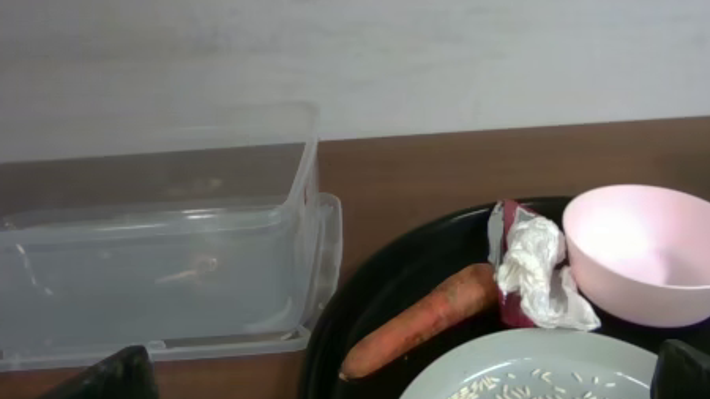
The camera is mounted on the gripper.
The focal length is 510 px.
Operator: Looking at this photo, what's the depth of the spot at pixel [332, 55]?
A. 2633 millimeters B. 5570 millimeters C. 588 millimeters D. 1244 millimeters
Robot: C. 588 millimeters
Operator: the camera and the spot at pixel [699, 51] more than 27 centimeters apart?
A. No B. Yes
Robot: B. Yes
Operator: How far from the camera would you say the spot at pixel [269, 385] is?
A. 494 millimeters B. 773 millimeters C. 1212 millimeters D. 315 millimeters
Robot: D. 315 millimeters
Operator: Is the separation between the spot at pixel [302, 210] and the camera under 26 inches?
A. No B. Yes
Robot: B. Yes
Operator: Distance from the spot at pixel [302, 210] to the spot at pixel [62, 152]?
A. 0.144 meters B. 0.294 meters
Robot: B. 0.294 meters
